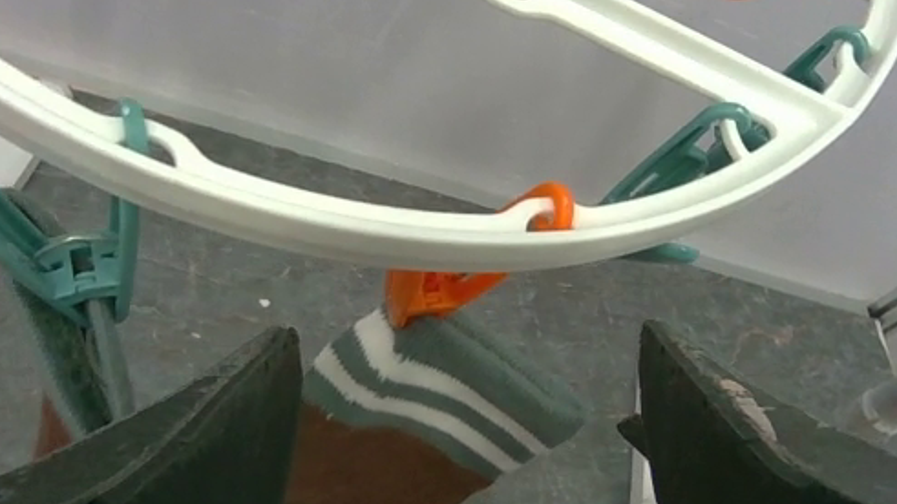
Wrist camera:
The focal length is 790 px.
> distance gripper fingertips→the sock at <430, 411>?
The sock at <430, 411> lies roughly 8 centimetres from the fingertips.
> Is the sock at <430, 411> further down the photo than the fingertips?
Yes.
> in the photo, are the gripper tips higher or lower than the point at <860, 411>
In the photo, the gripper tips appear higher than the point at <860, 411>.
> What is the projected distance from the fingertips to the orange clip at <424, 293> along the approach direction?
To be level with the orange clip at <424, 293>, the gripper must still advance 4 centimetres.
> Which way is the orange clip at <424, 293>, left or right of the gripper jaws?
To grasp the orange clip at <424, 293>, the jaws have to slide left.
